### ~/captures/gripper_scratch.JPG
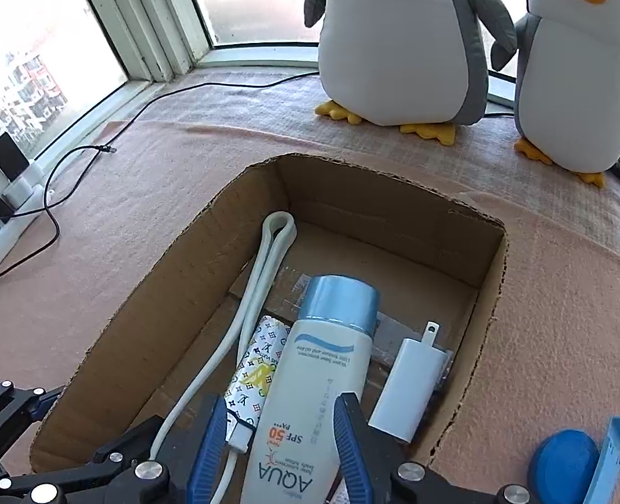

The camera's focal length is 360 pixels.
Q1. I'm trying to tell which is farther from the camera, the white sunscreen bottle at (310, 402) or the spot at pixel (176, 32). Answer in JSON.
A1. {"value": "spot at pixel (176, 32)"}

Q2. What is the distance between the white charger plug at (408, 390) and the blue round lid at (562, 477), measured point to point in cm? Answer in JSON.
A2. {"value_cm": 11.1}

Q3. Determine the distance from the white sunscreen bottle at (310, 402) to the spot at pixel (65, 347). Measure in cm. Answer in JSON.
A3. {"value_cm": 22.4}

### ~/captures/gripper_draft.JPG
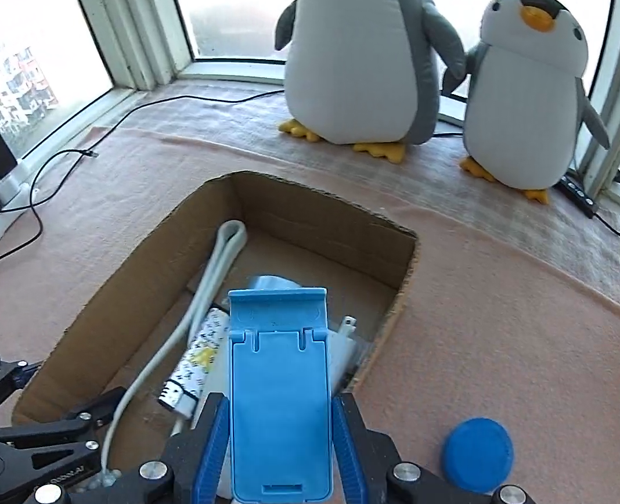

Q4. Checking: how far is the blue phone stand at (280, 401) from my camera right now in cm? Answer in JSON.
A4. {"value_cm": 11.2}

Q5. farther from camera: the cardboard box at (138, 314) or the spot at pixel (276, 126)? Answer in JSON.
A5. {"value": "spot at pixel (276, 126)"}

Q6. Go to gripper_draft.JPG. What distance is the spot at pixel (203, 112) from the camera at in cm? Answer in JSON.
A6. {"value_cm": 48.8}

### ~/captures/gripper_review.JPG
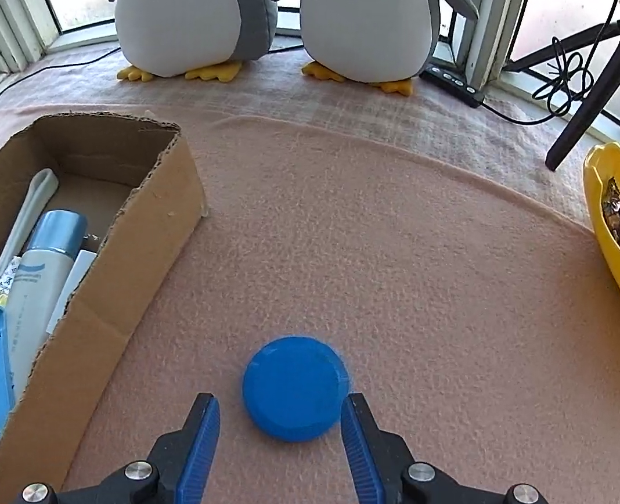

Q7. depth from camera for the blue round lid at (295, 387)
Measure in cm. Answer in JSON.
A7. {"value_cm": 15.2}

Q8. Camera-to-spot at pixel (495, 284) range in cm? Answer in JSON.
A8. {"value_cm": 19.8}

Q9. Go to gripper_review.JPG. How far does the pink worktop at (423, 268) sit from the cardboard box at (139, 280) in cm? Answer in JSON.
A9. {"value_cm": 15.6}

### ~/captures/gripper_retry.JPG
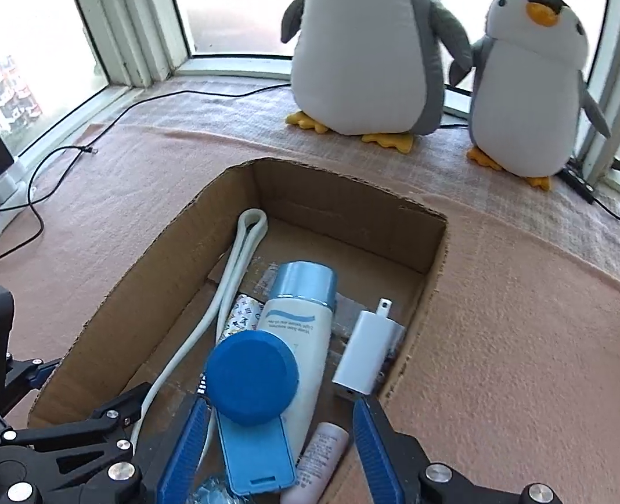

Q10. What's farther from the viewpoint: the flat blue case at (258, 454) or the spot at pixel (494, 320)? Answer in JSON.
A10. {"value": "spot at pixel (494, 320)"}

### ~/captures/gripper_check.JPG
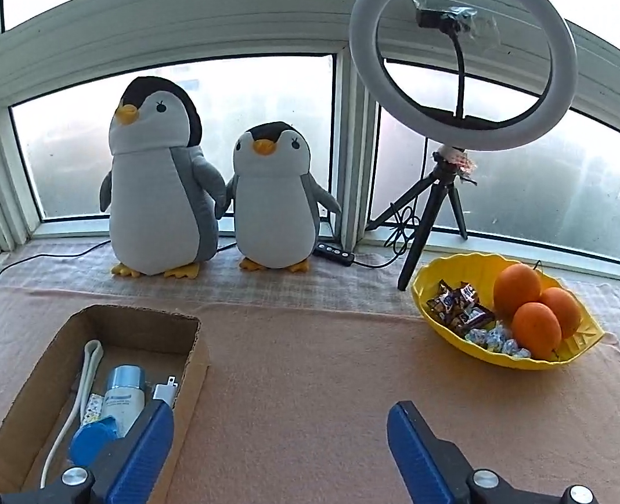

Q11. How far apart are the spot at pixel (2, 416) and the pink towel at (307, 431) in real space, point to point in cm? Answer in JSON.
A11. {"value_cm": 37.3}

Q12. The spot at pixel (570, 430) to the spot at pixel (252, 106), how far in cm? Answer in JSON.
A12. {"value_cm": 62.4}

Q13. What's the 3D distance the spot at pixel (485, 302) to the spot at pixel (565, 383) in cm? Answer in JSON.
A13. {"value_cm": 17.4}

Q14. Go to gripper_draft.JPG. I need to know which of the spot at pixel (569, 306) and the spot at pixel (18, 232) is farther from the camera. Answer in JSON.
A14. {"value": "spot at pixel (18, 232)"}

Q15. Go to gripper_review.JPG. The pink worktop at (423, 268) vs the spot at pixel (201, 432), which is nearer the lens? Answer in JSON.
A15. {"value": "spot at pixel (201, 432)"}

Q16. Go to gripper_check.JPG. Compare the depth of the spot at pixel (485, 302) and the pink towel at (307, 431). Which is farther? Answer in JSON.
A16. {"value": "spot at pixel (485, 302)"}

